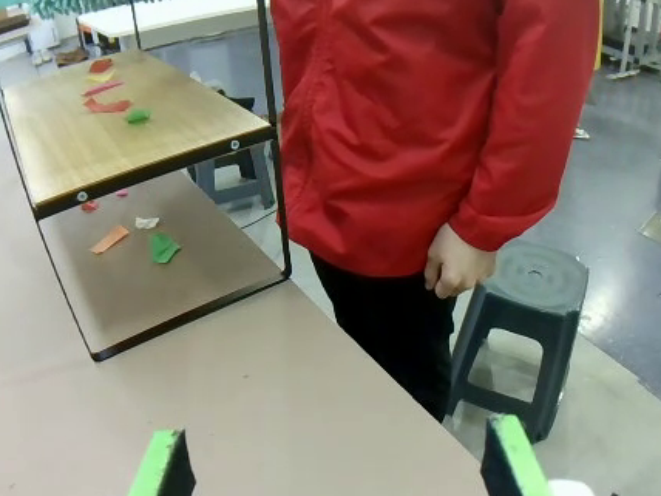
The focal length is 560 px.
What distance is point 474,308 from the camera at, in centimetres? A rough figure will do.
126 centimetres
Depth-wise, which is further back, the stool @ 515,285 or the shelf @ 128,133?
the stool
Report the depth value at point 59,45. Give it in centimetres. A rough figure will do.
496 centimetres
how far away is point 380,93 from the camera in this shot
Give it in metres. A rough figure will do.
0.58 metres
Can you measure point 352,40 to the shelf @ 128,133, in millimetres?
258 millimetres
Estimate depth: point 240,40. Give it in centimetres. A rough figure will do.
424 centimetres
